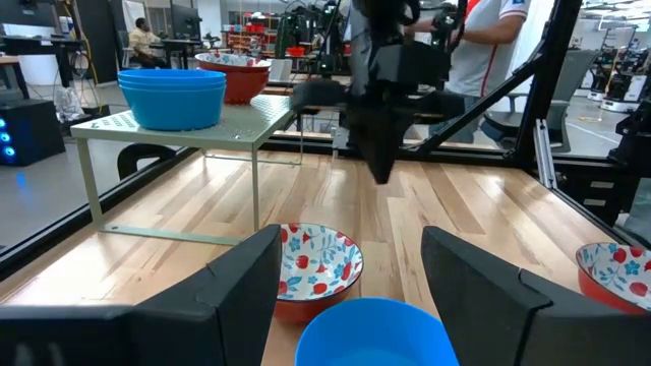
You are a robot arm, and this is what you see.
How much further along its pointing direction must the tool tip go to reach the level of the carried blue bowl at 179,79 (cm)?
~27.0 cm.

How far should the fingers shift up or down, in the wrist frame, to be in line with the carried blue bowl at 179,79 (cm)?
Up: 4.3 cm.

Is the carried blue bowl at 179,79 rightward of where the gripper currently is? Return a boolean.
False

